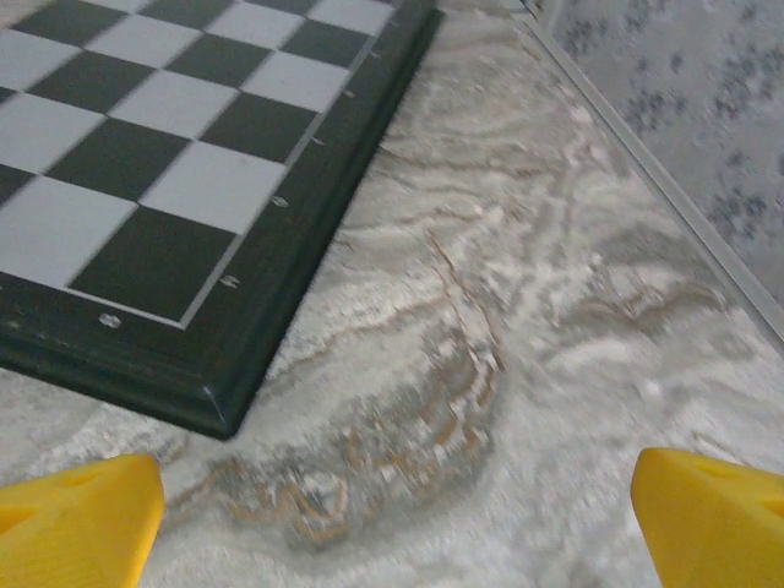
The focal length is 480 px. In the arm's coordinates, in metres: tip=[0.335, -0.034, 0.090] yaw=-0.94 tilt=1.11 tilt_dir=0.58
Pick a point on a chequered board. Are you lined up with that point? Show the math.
Chequered board: at (180, 135)
Where the gripper would land if it went straight down: (376, 549)
Error right in the image ~ -0.085 m
Error up in the image ~ 0.144 m
Image right, in the arm's axes = (cos(yaw), sin(yaw)) = (cos(-0.94), sin(-0.94)) = (0.590, -0.808)
Image up, in the arm's axes = (-sin(yaw), cos(yaw)) = (0.808, 0.590)
Move = error right * image right + error up * image up = -0.085 * (0.590, -0.808) + 0.144 * (0.808, 0.590) = (0.066, 0.154) m
Target = tip + move = (0.335, -0.034) + (0.066, 0.154) = (0.401, 0.120) m
Length of the move = sqrt(0.066**2 + 0.154**2) = 0.168 m
Lined up (within 0.02 m)? 0.168 >= 0.02, so no
